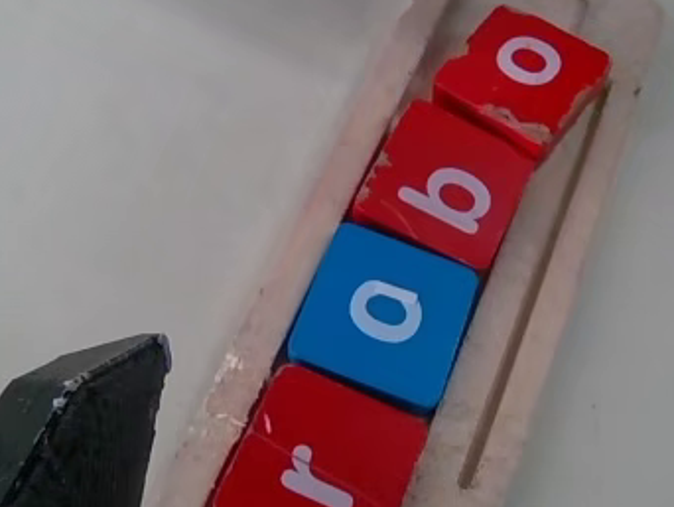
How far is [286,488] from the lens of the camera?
133 mm

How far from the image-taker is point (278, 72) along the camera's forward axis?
18.3 centimetres

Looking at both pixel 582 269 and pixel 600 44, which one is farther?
pixel 600 44

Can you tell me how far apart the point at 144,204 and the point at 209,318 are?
0.095ft

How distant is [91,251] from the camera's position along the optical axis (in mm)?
159

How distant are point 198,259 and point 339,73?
57 millimetres

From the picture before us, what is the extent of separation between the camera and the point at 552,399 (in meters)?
0.156

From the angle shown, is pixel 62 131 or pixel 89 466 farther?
pixel 62 131

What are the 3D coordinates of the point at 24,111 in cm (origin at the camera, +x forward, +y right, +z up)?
(17.1, -6.7, 3.0)

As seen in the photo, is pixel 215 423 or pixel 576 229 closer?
pixel 215 423

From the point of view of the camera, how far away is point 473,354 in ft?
0.504

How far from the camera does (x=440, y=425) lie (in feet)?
0.482

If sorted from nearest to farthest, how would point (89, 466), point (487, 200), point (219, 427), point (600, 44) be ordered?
point (89, 466), point (219, 427), point (487, 200), point (600, 44)

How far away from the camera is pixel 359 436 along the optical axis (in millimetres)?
138

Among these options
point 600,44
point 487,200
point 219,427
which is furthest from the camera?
point 600,44

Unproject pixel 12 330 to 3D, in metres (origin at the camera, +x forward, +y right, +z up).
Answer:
(0.151, -0.062, -0.015)

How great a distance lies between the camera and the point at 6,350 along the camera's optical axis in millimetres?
149

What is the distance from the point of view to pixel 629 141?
18.5 centimetres

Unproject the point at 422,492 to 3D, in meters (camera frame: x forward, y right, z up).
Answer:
(0.141, 0.016, -0.044)

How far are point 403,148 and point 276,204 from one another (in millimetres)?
29

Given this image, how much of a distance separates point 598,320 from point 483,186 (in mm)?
38

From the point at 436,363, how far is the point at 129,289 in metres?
0.063

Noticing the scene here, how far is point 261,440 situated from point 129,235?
0.175 ft
